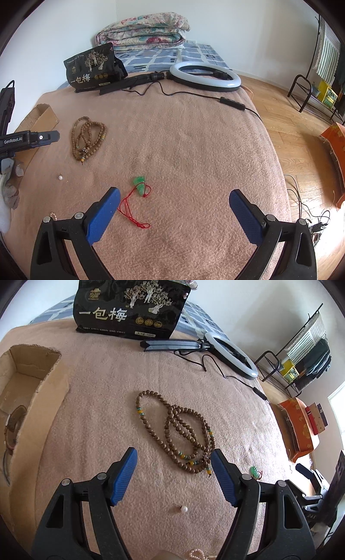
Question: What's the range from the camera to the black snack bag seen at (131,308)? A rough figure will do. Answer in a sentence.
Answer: Relative to the camera, the black snack bag seen at (131,308) sits at a depth of 0.19 m.

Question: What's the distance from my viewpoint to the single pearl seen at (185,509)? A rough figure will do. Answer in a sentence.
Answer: Looking through the camera, the single pearl seen at (185,509) is about 0.13 m away.

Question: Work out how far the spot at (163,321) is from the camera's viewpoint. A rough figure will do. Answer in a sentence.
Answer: The camera is separated from the spot at (163,321) by 0.22 m.

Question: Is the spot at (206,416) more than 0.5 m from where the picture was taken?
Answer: no

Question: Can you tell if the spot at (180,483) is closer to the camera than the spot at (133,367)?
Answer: yes

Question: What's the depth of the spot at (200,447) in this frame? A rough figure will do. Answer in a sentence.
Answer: By my estimate, the spot at (200,447) is 0.18 m from the camera.

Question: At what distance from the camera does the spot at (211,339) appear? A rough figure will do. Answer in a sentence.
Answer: The z-distance from the camera to the spot at (211,339) is 0.37 m.

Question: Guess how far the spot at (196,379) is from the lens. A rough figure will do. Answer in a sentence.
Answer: In this image, the depth of the spot at (196,379) is roughly 0.26 m.

